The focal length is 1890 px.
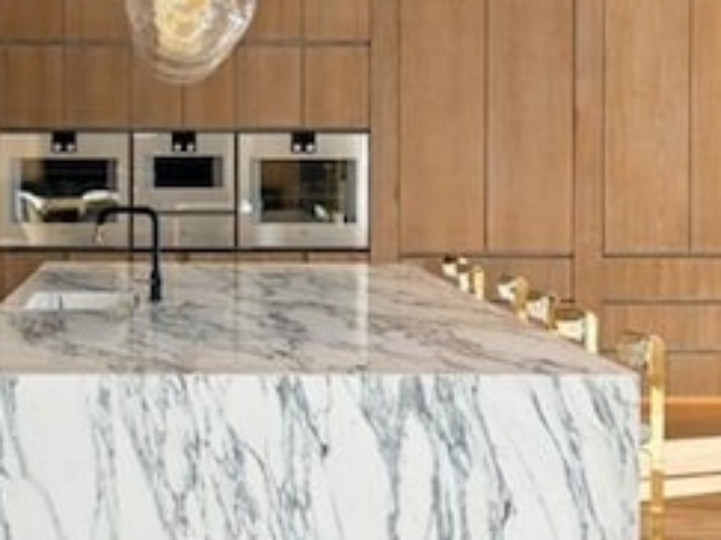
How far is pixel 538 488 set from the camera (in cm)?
398

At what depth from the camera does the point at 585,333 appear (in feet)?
15.9

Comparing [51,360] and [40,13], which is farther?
[40,13]

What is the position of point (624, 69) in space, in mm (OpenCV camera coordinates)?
(1272, -971, 9309)

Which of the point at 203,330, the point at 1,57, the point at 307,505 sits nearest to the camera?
the point at 307,505

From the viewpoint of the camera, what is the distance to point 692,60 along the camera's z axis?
9.33 m

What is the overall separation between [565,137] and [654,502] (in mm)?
4789

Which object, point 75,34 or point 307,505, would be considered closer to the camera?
point 307,505

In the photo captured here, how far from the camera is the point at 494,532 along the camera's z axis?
13.1 feet

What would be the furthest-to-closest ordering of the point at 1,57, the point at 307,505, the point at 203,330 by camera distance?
the point at 1,57 → the point at 203,330 → the point at 307,505

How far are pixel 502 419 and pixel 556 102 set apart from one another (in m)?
5.49

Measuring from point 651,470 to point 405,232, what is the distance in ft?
15.3

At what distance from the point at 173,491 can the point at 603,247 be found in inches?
224

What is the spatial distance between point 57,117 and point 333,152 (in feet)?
4.43

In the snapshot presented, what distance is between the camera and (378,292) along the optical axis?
235 inches

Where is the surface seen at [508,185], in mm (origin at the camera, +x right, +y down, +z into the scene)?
(715, -412, 9296)

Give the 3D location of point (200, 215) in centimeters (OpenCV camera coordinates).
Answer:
(-77, -27, 914)

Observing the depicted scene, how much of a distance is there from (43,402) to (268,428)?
1.53 feet

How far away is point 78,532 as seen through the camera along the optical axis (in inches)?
153

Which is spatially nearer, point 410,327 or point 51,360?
point 51,360

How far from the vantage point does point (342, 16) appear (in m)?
9.17

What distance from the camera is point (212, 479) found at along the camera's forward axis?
3.92m

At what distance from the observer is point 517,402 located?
3960 mm
